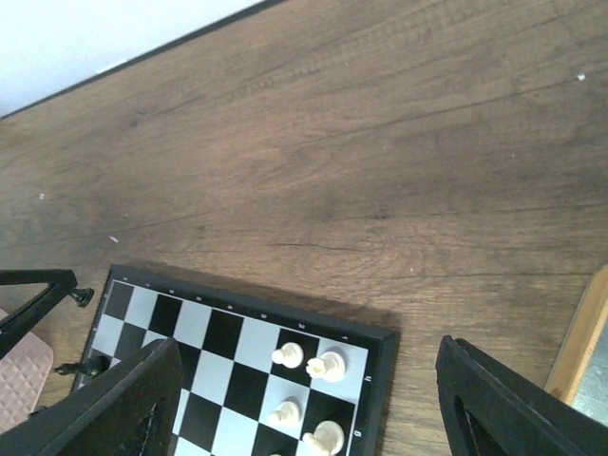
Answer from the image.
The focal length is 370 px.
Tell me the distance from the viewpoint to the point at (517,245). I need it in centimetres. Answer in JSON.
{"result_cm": 22.0}
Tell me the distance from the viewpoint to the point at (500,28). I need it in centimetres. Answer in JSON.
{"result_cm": 26.4}
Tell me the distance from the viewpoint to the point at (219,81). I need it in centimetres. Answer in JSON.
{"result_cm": 39.0}
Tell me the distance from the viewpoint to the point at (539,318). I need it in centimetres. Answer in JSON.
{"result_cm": 20.5}
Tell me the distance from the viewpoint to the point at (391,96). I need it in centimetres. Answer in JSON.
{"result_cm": 28.9}
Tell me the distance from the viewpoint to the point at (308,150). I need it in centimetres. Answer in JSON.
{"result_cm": 31.2}
